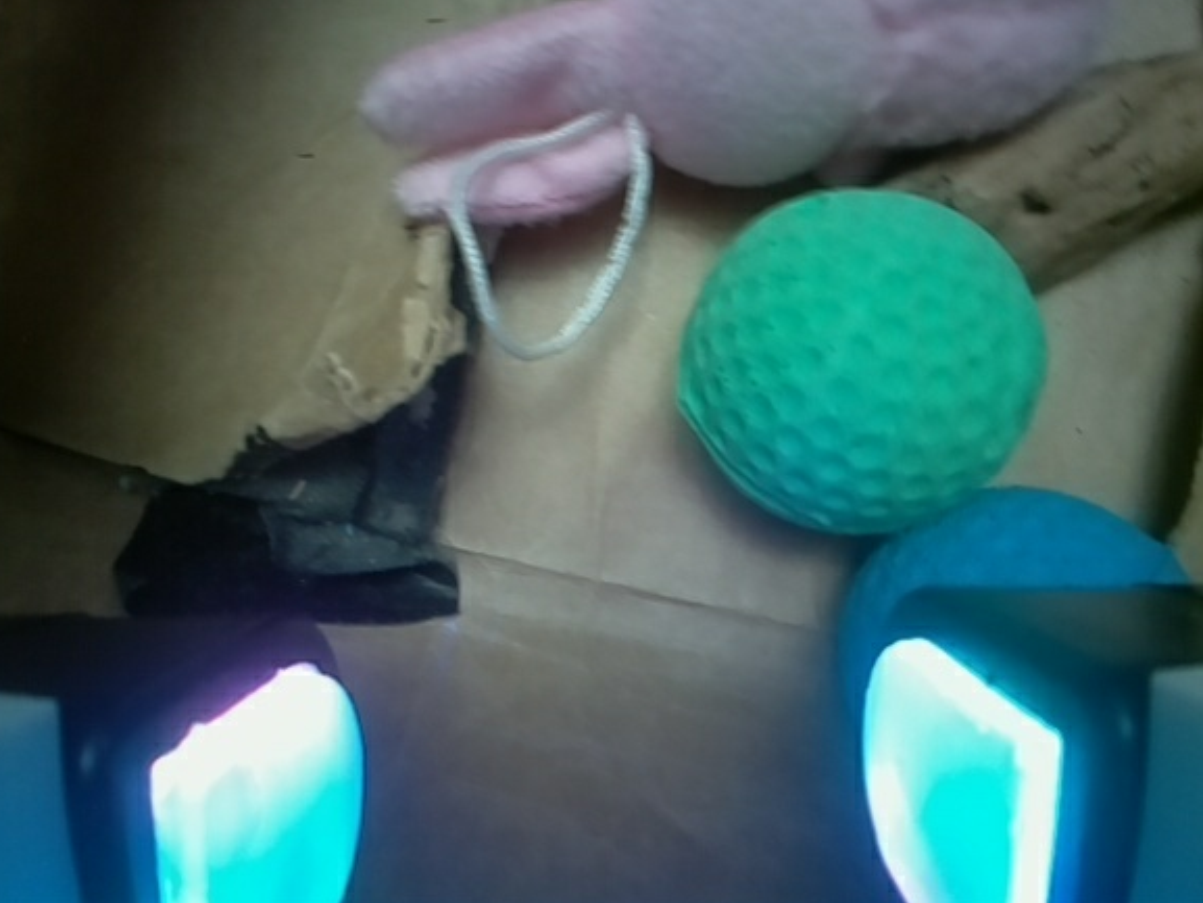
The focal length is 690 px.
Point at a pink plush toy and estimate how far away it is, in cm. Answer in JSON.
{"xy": [814, 26], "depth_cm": 6.9}
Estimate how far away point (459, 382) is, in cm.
10.0
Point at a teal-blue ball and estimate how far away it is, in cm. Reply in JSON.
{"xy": [1001, 555], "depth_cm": 7.5}
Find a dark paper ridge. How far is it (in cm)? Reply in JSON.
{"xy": [365, 503], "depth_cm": 9.4}
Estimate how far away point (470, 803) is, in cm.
9.7
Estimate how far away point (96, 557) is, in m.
0.106
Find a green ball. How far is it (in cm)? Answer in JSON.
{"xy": [862, 363], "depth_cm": 6.8}
